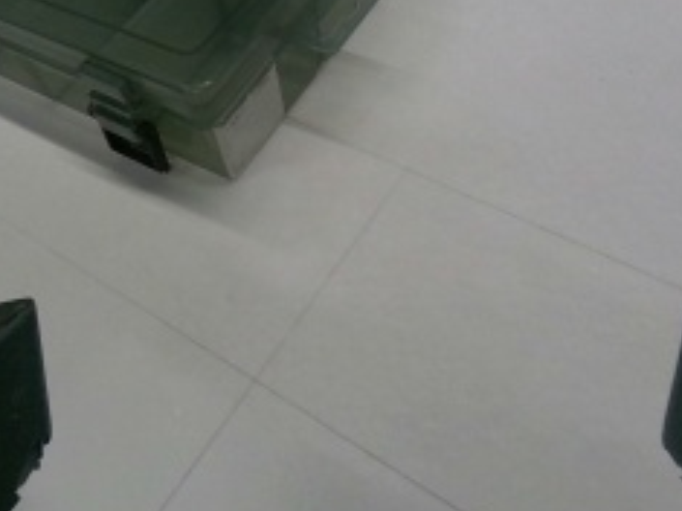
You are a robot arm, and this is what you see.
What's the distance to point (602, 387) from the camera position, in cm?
around 18.6 cm
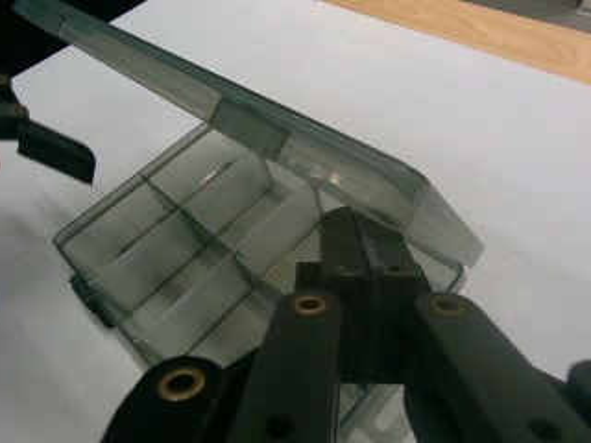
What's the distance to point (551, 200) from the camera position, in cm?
around 24.0 cm
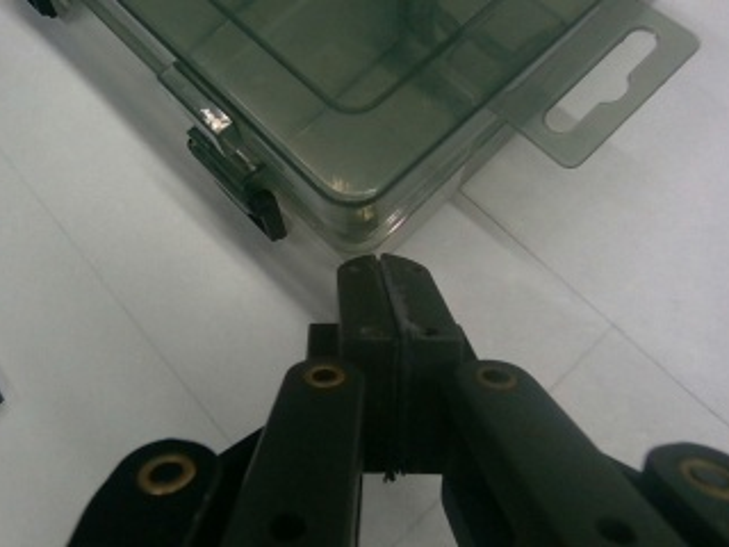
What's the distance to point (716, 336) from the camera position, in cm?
around 12.9 cm
